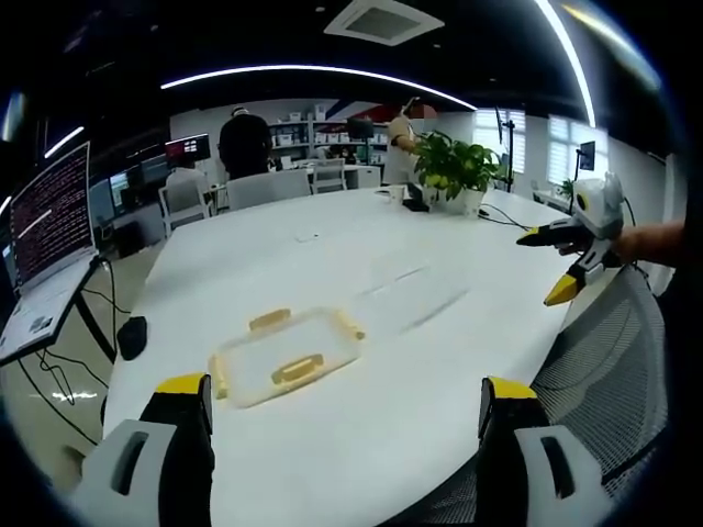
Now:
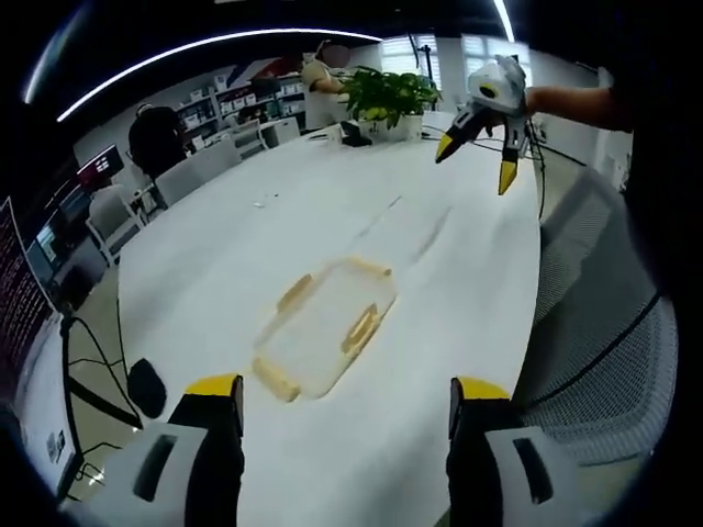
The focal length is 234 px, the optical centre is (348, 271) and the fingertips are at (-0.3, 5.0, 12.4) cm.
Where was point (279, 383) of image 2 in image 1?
[217, 381]
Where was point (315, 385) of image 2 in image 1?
[241, 397]
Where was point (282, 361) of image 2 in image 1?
[229, 367]
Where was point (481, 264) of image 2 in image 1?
[465, 357]
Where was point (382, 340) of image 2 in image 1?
[320, 388]
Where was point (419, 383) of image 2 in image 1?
[331, 437]
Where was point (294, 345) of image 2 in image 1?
[247, 360]
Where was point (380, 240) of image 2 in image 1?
[376, 305]
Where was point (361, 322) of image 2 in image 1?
[299, 364]
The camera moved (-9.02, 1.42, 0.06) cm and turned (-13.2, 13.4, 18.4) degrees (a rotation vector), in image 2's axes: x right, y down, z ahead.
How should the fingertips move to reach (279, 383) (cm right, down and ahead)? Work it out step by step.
In image 1: (217, 381)
Lens distortion: too large to triangulate
Depth ~ 21.6 cm
Right of the camera ~ -7.2 cm
Down from the camera ~ 11.8 cm
Offset = (right, down, depth) - fingertips = (-7.2, 11.8, 21.6) - (-0.3, 5.0, 12.4) = (-6.9, 6.8, 9.2) cm
Between the fingers? no
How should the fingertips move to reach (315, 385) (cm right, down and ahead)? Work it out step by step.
In image 1: (241, 397)
Lens distortion: too large to triangulate
Depth ~ 21.5 cm
Right of the camera ~ -3.3 cm
Down from the camera ~ 11.7 cm
Offset = (right, down, depth) - fingertips = (-3.3, 11.7, 21.5) - (-0.3, 5.0, 12.4) = (-3.0, 6.7, 9.1) cm
Between the fingers? no
